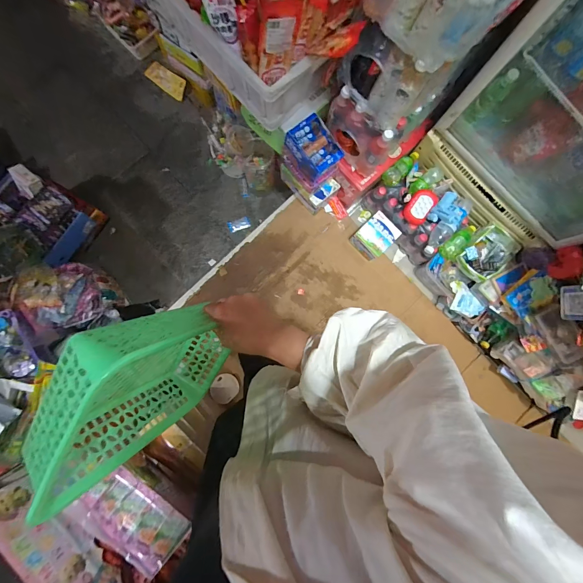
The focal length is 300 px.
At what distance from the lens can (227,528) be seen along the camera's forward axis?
0.665ft

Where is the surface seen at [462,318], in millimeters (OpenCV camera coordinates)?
(685, 109, 1206)

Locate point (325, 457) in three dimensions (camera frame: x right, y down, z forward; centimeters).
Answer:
(3.5, 17.3, 31.1)

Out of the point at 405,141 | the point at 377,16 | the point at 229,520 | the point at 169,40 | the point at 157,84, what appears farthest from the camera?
the point at 157,84

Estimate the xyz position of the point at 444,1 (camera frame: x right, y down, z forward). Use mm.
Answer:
(271, -514, 544)

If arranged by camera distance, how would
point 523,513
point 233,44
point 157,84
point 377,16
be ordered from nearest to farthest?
point 523,513 → point 377,16 → point 233,44 → point 157,84

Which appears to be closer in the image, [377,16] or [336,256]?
[377,16]

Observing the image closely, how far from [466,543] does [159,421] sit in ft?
1.532

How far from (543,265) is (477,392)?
579 millimetres

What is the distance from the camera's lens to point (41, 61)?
4.733 ft

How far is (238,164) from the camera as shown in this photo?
3.983 feet

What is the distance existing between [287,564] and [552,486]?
5.46 inches

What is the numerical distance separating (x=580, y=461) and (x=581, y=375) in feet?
3.868

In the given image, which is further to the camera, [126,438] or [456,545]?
[126,438]

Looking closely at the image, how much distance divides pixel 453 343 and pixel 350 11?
1156 mm

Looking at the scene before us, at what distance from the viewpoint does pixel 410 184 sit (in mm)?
1110

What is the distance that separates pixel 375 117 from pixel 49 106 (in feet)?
5.040

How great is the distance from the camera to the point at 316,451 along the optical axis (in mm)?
319

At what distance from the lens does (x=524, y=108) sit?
90.0cm

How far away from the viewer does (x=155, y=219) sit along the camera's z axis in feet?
4.311

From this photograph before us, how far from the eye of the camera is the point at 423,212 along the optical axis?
42.24 inches

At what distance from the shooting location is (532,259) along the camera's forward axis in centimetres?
103.0

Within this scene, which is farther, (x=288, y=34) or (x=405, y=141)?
(x=405, y=141)
